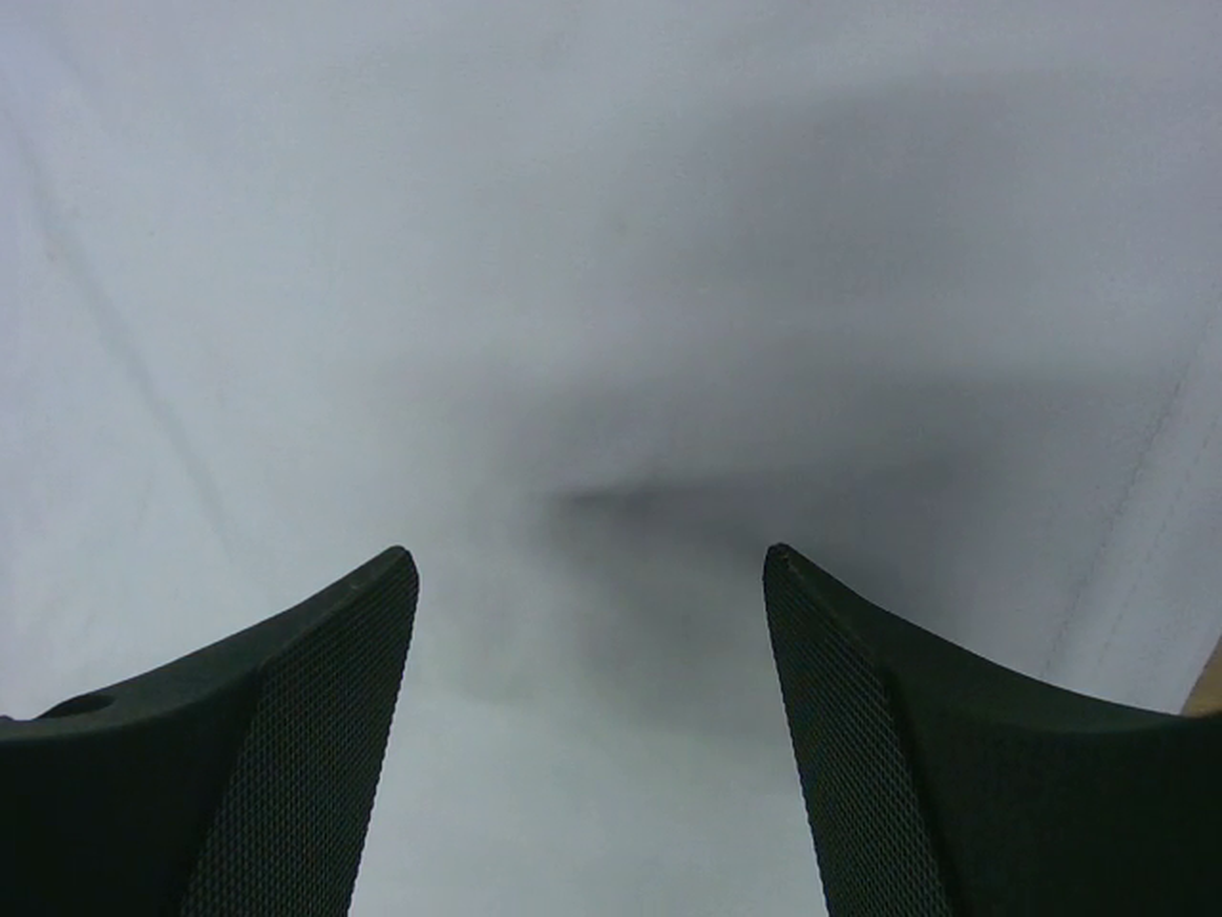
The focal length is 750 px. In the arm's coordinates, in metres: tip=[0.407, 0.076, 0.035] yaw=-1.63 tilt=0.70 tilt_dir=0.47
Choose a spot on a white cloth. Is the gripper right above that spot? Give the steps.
White cloth: pixel (587, 300)
Going straight down, the gripper lands at: (621, 529)
Offset right in the picture ≈ -0.007 m
Offset up in the picture ≈ 0.050 m
Picture right, in the arm's axes = (cos(yaw), sin(yaw)) = (cos(-1.63), sin(-1.63)) = (-0.059, -0.998)
Picture up, in the arm's axes = (-sin(yaw), cos(yaw)) = (0.998, -0.059)
Move = offset right × picture right + offset up × picture up = -0.007 × (-0.059, -0.998) + 0.050 × (0.998, -0.059) = (0.050, 0.004) m
New position = tip + move = (0.407, 0.076) + (0.050, 0.004) = (0.457, 0.080) m
Distance to move = √(0.050² + 0.004²) = 0.050 m
Lined up (within 0.02 m)? 0.050 ≥ 0.02, so no
